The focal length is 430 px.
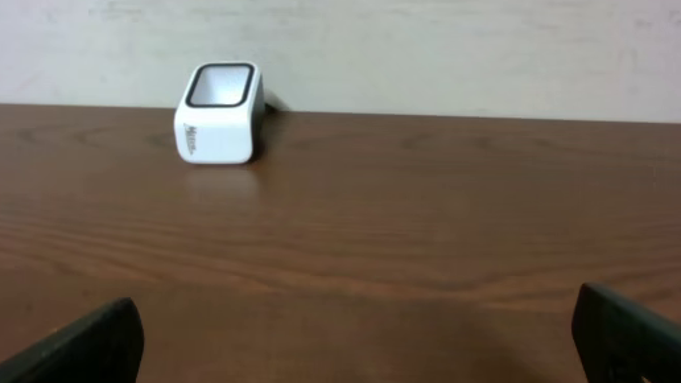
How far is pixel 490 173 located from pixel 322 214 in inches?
7.54

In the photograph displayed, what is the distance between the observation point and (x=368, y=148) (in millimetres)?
519

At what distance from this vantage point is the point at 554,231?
0.378 metres

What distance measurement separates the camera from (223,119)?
465 millimetres

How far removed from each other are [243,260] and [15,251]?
0.206 m

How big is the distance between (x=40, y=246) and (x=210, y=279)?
17.1 cm

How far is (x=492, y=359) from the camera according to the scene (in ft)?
0.904

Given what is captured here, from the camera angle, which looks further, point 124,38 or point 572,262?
point 124,38

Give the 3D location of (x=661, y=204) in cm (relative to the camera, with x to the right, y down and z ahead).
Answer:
(31.1, 1.2, 40.6)

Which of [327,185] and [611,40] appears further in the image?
[611,40]

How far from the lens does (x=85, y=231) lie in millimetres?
403

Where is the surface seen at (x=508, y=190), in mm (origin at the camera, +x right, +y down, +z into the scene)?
(172, -1, 434)

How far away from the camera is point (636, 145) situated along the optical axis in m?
0.504

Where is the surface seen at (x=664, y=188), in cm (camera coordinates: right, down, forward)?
(33.1, -0.3, 42.7)

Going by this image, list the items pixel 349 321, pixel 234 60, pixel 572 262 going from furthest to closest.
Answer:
pixel 234 60 > pixel 572 262 > pixel 349 321

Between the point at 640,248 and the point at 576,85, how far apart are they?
0.274m

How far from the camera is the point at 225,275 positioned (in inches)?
13.70

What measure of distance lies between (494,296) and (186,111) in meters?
0.362

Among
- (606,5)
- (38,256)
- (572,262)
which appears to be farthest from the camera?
(606,5)

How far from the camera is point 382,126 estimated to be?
1.877ft

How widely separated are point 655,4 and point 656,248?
0.316 m

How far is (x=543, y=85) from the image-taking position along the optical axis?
0.552 meters

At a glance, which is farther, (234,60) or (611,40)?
(234,60)
